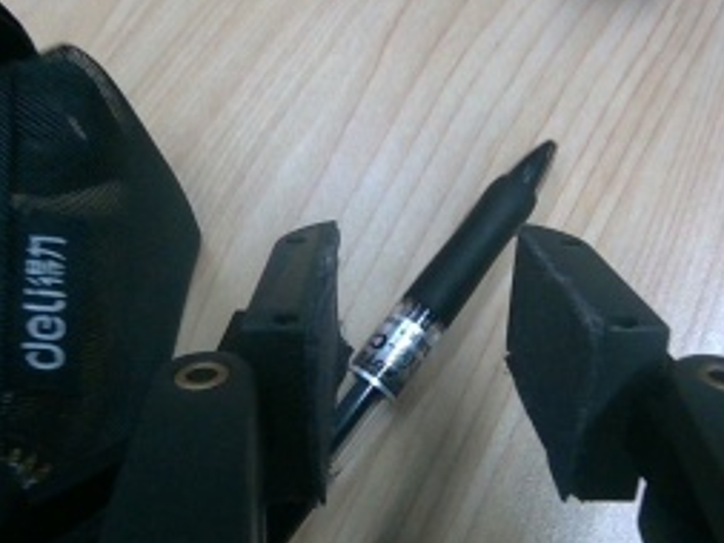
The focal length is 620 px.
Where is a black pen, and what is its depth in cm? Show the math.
Location: (393, 352)
Endpoints: (418, 278), (458, 310)
Apparent size = sqrt((458 - 418)^2 + (310 - 278)^2) = 51 px
True size: about 1.1 cm
Distance from the camera = focal length * true size / apparent size = 620 * 1.1 / 51 = 13.4 cm
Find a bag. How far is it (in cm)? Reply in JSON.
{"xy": [32, 250], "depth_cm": 8.0}
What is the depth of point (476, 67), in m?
0.171
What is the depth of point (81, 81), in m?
0.104
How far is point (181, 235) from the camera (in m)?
0.126
